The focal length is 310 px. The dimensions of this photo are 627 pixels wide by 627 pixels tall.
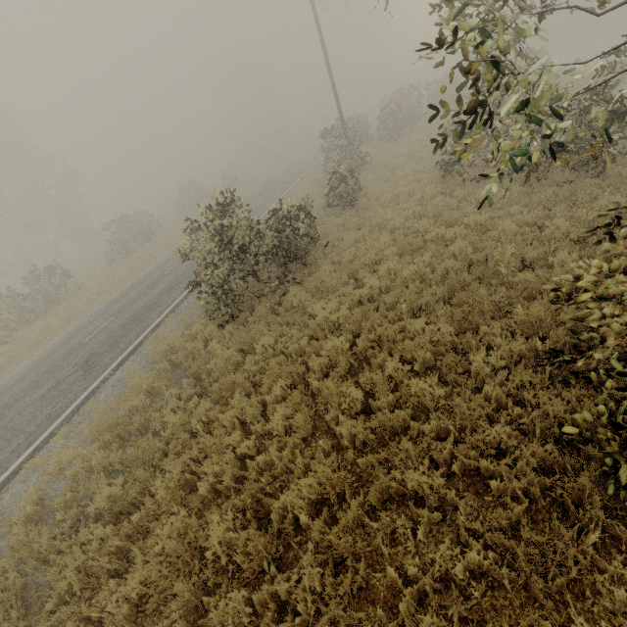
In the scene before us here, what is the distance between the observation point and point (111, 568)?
479cm

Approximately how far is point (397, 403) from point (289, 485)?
2.30 m

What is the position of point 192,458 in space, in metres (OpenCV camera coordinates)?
(-2.42, 2.89, 6.27)

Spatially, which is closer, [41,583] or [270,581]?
[270,581]

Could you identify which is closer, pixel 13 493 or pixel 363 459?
pixel 363 459

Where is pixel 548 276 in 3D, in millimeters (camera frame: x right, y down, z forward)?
(4470, -700, 5973)

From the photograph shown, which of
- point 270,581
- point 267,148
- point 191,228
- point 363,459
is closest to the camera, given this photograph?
point 270,581

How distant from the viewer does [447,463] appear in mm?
4355

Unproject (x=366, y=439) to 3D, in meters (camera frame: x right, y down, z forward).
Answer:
(0.86, 2.02, 5.02)

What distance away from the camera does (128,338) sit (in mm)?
11898

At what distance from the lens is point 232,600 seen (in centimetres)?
369

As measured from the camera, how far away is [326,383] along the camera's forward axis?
612 cm

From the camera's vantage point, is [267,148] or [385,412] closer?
[385,412]

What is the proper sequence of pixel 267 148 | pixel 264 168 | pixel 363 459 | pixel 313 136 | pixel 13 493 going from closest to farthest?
1. pixel 363 459
2. pixel 13 493
3. pixel 264 168
4. pixel 267 148
5. pixel 313 136

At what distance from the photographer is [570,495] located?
11.6 ft

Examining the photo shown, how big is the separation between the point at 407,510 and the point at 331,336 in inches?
148

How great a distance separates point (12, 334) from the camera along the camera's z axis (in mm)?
19984

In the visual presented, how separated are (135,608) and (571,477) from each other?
19.4ft

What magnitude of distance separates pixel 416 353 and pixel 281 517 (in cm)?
369

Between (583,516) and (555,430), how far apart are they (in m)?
0.87

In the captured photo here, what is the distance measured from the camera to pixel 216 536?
13.8ft

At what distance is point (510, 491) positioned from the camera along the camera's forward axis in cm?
386
